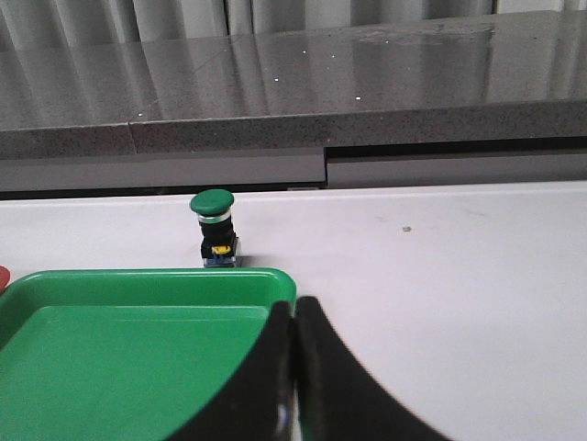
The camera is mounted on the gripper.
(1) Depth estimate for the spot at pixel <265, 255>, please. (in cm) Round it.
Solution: 45 centimeters
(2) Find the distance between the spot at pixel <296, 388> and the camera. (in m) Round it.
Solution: 0.09 meters
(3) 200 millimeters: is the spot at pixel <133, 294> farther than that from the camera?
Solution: Yep
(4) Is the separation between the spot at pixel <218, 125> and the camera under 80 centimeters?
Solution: Yep
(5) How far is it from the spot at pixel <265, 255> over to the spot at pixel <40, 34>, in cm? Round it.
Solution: 95 centimeters
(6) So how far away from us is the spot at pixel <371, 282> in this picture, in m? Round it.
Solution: 0.40 meters
